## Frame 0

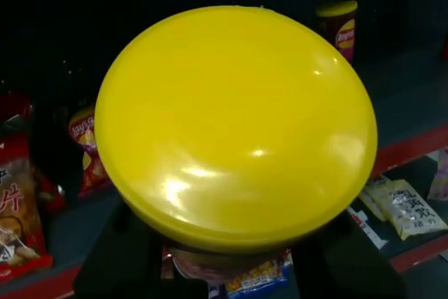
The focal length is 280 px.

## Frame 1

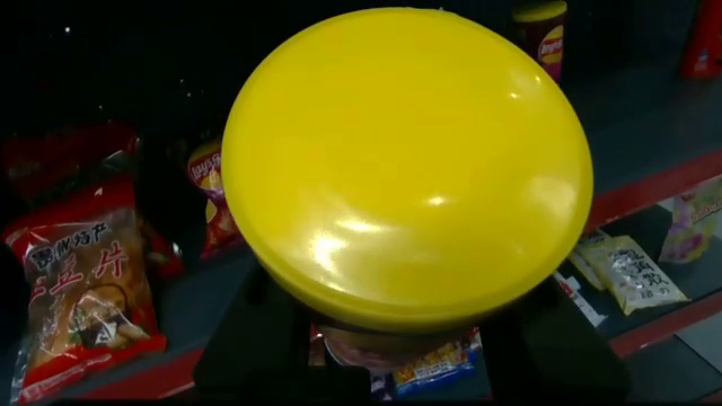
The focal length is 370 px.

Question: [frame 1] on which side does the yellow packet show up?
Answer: Right.

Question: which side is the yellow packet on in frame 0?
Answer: Right.

